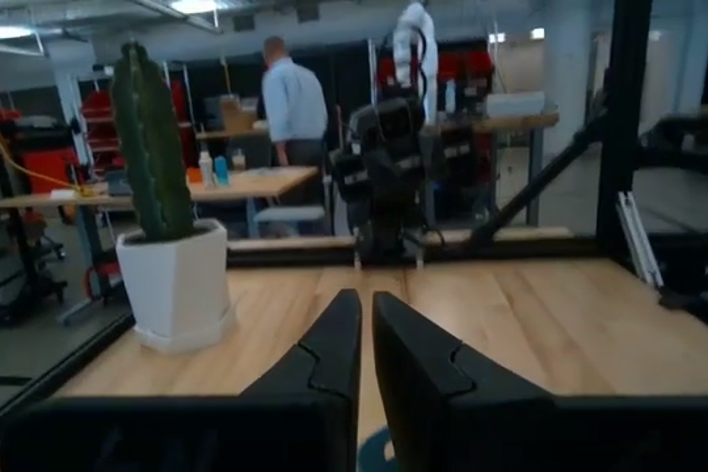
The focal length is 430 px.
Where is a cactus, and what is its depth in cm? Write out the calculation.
Location: (142, 100)
Edge pixels: (121, 148), (179, 135)
Size in the image = √((179 - 121)² + (148 - 135)²) = 59 px
Actual size ≈ 6.6 cm
Distance = focal length × actual size / size in the image = 430 × 6.6 / 59 = 48.1 cm
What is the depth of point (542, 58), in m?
4.334
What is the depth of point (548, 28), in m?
4.273
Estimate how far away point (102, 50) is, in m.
4.832
